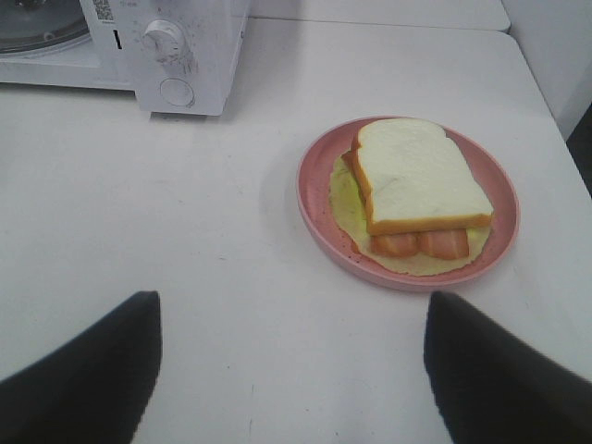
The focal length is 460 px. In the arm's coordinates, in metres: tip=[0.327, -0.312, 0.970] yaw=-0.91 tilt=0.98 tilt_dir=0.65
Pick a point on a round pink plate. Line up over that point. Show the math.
Round pink plate: pixel (314, 198)
Where the gripper would land: below the image
Offset right in the image ≈ 0.031 m
Offset up in the image ≈ 0.225 m
Image right, in the arm's axes = (cos(yaw), sin(yaw)) = (cos(-0.91), sin(-0.91)) = (0.614, -0.790)
Image up, in the arm's axes = (-sin(yaw), cos(yaw)) = (0.790, 0.614)
Move = offset right × image right + offset up × image up = 0.031 × (0.614, -0.790) + 0.225 × (0.790, 0.614) = (0.197, 0.114) m
Target = tip + move = (0.327, -0.312) + (0.197, 0.114) = (0.524, -0.198) m
Length of the move = √(0.197² + 0.114²) = 0.228 m
Lined up already (within 0.02 m)? 0.228 ≥ 0.02, so no
